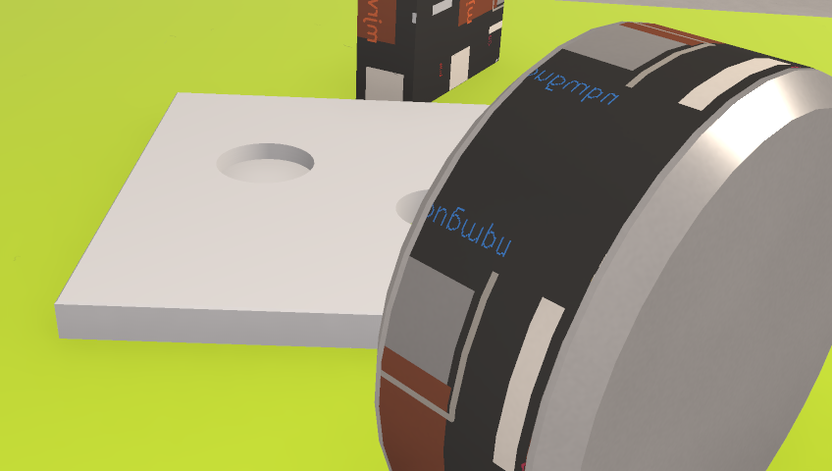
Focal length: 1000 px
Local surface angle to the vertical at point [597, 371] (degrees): 15
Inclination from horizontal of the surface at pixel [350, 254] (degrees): 0
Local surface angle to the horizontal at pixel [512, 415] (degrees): 79
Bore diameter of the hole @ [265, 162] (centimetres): 2.7
